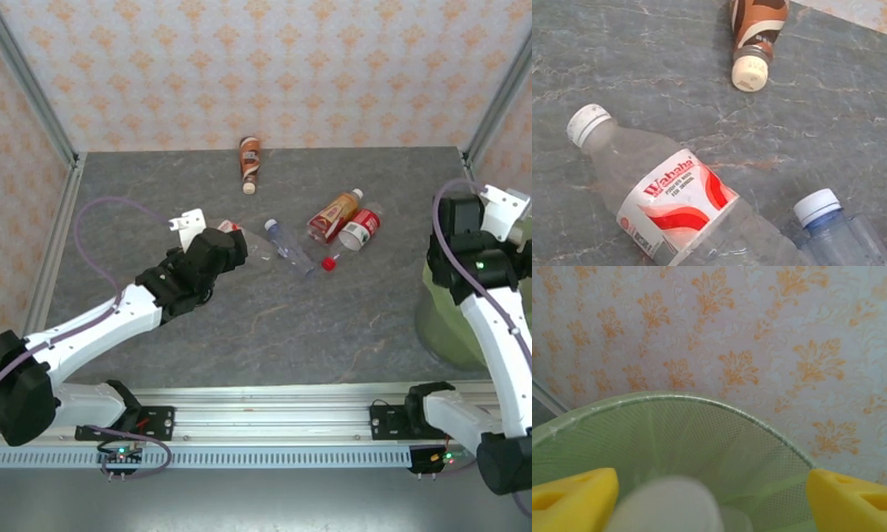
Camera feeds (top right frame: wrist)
Input: distance camera the brown bottle at column 762, row 0
Give it in m. Roughly is fine.
Output: 0.42 m
Input: What's the spatial distance between the blue-capped bottle at column 850, row 261 and the brown bottle at column 762, row 0? Give it in m. Roughly is fine.
Output: 0.25 m
Input: How far away from the viewer does the blue-capped bottle at column 850, row 261 sit? Give it in m. Roughly is fine.
Output: 0.33 m
Input: From the camera, how far is the spot at column 562, row 203? Give it in m. Roughly is fine.
Output: 0.29 m
Input: Estimate the distance from the camera to the spot at column 696, row 261. Give it in m. Roughly is fine.
Output: 0.24 m
Input: Relative to the camera, is the spot at column 675, row 37 nearer than the spot at column 713, row 242? Yes or no?
Output: no
Input: In this picture, how far from the camera is the spot at column 771, row 263? Give it in m. Roughly is fine.
Output: 0.24 m
Input: What distance separates the spot at column 847, row 136 from the camera? Give it in m. Roughly is fine.
Output: 0.42 m
